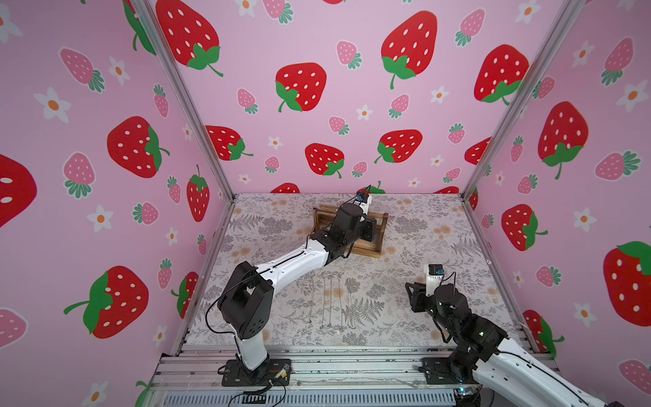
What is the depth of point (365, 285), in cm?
93.9
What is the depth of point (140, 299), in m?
0.698
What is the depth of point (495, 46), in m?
0.791
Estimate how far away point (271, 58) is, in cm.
81.8
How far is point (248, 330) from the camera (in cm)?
46.6
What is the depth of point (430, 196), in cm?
124.0
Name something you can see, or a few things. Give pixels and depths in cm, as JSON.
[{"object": "aluminium base rail", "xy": [323, 376], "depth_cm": 75.4}]
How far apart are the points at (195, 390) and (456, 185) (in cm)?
132.4
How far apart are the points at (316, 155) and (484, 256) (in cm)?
84.0
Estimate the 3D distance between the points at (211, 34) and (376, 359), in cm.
113.7
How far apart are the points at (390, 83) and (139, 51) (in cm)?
77.4
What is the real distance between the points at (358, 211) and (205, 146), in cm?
74.7
